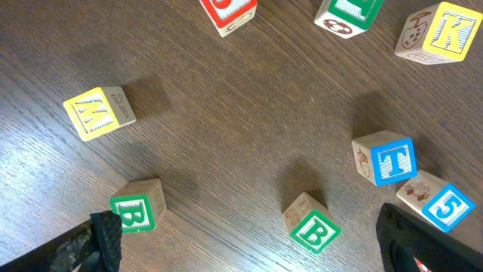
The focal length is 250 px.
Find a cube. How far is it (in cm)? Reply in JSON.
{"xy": [99, 110], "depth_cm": 16.7}
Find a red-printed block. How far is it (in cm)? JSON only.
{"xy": [230, 12], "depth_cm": 15.5}
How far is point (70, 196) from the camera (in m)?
0.213
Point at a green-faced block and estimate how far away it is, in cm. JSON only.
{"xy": [312, 229], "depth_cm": 18.6}
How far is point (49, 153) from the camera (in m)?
0.205
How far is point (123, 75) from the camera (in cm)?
19.3
